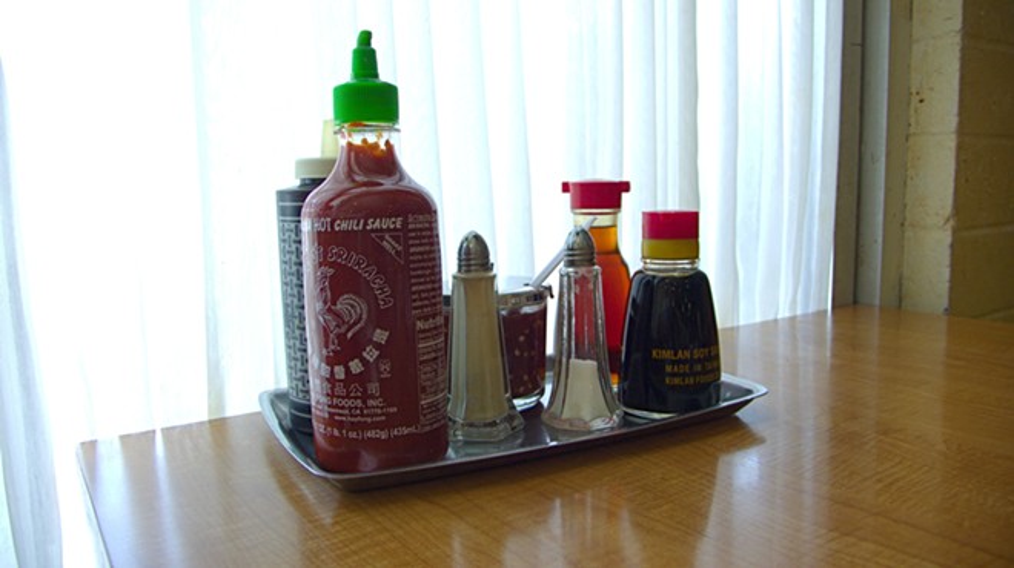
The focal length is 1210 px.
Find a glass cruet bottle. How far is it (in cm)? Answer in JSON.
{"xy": [606, 254], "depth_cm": 72.7}
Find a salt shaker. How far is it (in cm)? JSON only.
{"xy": [478, 352], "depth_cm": 64.1}
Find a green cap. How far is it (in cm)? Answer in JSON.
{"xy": [366, 89], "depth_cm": 57.6}
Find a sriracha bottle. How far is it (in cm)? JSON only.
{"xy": [372, 292], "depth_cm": 57.3}
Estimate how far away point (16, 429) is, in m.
0.707
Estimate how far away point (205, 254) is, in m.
0.782
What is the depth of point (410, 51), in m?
0.847
